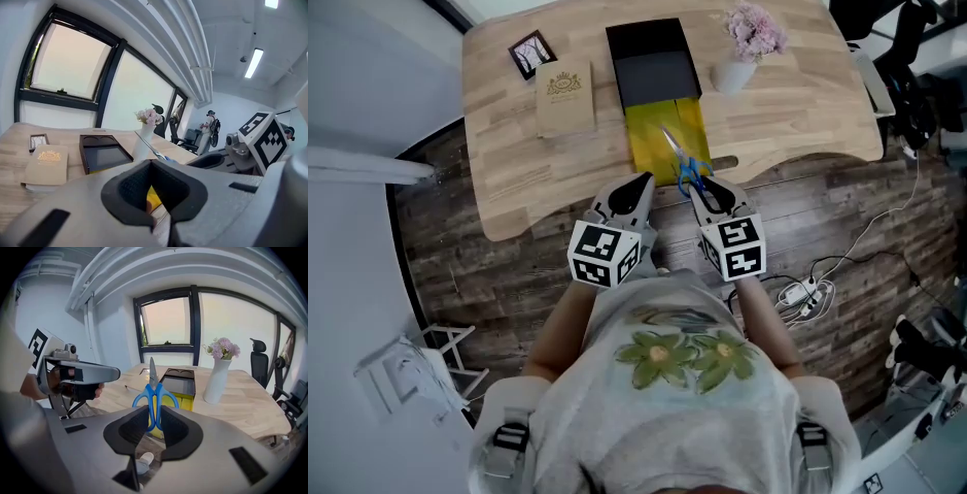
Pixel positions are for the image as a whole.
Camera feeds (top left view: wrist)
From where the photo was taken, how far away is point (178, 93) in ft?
7.757

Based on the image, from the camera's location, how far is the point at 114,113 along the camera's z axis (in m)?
1.155

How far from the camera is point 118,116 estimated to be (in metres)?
1.217

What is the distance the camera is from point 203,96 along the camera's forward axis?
2905 mm

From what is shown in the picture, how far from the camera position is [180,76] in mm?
1570

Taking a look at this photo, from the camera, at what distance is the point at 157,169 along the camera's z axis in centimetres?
9.5

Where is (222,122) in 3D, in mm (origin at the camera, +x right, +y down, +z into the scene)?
(2659, 3, 2941)

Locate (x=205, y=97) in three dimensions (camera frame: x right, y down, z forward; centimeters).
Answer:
(189.8, -92.3, 290.5)

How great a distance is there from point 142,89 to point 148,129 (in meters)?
1.134

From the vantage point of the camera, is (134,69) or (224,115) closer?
(134,69)

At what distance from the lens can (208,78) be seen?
5.244 ft

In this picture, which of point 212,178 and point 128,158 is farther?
point 128,158

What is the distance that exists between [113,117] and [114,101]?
223mm

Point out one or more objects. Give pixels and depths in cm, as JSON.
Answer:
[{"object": "container", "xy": [103, 155], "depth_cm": 35.1}]

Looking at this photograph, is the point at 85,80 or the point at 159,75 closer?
the point at 85,80

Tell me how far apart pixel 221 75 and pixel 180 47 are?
10.552 feet

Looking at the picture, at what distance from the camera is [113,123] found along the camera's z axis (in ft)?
3.914

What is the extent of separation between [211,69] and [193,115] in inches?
98.22
